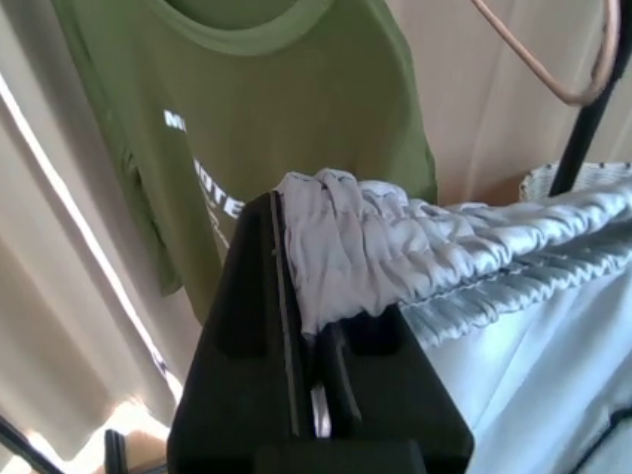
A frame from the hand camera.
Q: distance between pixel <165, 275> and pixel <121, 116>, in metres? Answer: 0.324
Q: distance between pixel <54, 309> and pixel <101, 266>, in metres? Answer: 0.177
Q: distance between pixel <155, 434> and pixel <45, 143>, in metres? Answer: 0.720
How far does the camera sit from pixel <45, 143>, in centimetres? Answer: 47.9
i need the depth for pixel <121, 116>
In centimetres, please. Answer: 43.1
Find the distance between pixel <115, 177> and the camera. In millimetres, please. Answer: 553
